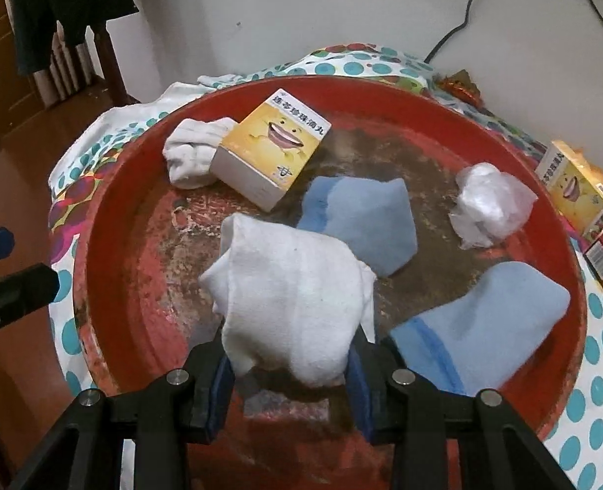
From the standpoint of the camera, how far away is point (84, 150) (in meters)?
0.448

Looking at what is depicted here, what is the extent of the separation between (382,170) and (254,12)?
52.7 centimetres

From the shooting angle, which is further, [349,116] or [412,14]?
[412,14]

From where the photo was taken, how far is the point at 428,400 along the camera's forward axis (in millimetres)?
68

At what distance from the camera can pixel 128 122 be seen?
50.7 centimetres

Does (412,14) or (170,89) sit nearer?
(412,14)

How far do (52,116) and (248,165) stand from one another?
252.9 centimetres

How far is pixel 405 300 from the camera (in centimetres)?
16.5

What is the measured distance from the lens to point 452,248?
0.188 meters

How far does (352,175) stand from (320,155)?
33mm

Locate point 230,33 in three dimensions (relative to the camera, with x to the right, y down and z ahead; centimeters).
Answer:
(-16.4, -50.4, 58.0)

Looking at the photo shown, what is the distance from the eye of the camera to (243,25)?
539 millimetres

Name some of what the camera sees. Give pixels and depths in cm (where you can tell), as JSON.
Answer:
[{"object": "folded pale-blue sock", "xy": [360, 224], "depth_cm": 14.7}, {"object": "bundled white cotton sock", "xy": [291, 297], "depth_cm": 9.7}, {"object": "crumpled clear plastic bag", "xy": [488, 204]}, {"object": "rolled white sock", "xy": [193, 150], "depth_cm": 19.0}]

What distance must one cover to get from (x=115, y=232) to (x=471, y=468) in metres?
0.201

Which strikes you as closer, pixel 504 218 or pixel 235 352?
pixel 235 352

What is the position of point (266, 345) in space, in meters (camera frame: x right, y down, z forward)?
(-0.012, 0.034, 0.097)

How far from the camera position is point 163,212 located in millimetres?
194

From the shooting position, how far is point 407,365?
4.82 inches
